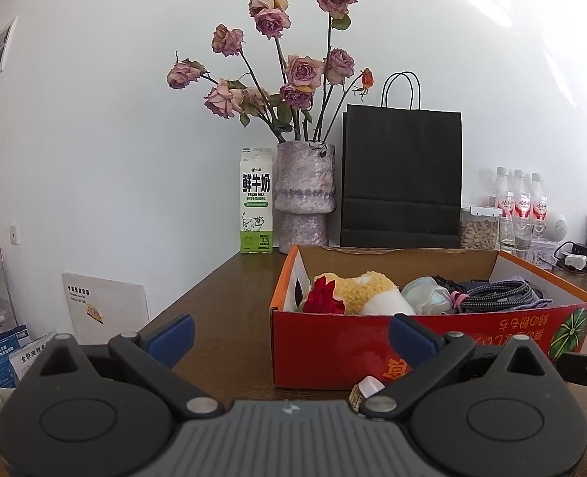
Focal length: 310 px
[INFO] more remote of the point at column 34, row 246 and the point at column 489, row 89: point at column 34, row 246
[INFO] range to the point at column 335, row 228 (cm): 68.9
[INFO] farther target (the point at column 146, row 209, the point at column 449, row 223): point at column 146, row 209
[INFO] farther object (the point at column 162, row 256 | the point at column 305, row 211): point at column 162, row 256
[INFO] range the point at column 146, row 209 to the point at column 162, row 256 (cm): 14.3
